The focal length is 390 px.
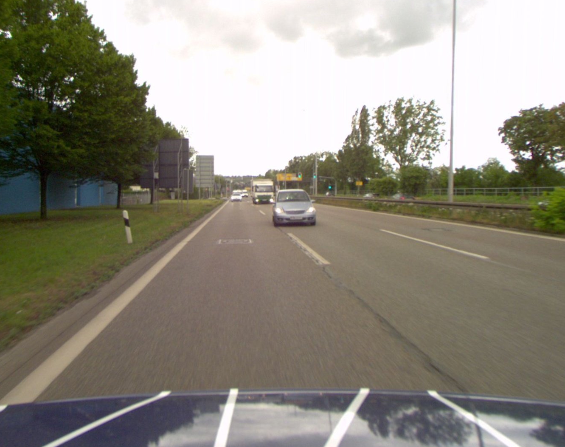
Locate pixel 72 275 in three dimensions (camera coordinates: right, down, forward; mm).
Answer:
(-4131, 1011, 7144)

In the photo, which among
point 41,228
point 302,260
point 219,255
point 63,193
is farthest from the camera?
point 63,193

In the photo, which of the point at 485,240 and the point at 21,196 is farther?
the point at 21,196

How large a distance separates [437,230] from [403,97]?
6702 cm

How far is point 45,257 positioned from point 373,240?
9168mm

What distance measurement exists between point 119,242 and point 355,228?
9.01m

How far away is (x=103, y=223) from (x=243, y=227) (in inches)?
271

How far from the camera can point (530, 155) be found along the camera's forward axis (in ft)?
151

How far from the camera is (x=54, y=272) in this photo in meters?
7.50

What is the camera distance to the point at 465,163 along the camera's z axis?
224 ft

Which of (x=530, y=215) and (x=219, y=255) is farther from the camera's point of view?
(x=530, y=215)

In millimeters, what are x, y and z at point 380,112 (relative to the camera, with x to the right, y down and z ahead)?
(17617, -20861, 73829)

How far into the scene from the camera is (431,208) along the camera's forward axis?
66.5 feet

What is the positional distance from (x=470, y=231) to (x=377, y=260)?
659 cm

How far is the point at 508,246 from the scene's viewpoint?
10896 millimetres

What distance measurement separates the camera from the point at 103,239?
12376mm

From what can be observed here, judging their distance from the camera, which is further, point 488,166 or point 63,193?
point 488,166

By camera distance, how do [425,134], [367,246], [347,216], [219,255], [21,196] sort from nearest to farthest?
[219,255] < [367,246] < [347,216] < [21,196] < [425,134]

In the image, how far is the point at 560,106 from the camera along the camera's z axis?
41147 mm

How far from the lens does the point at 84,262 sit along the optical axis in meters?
8.41

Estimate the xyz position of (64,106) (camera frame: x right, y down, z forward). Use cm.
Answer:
(-1162, -619, 1877)

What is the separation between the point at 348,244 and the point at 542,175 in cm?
4420

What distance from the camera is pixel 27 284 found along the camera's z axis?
6.42m
